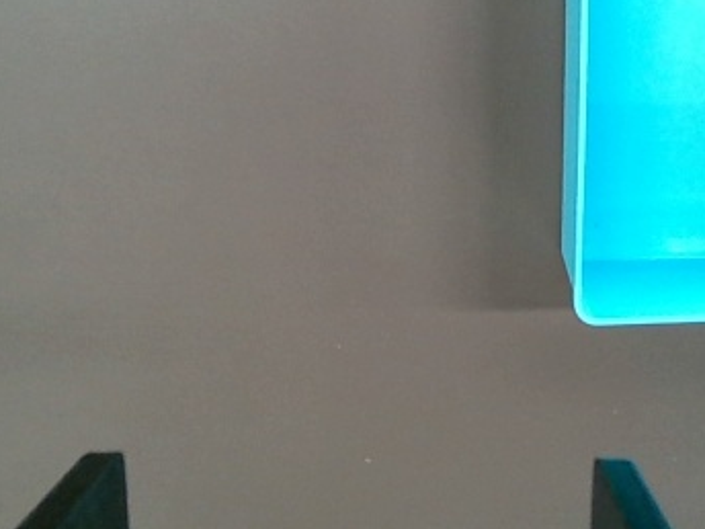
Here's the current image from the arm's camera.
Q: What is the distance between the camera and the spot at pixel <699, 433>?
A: Approximately 60.9 centimeters
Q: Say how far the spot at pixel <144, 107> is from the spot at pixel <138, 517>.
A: Approximately 32.9 centimeters
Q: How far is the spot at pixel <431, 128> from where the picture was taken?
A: Approximately 55.8 centimeters
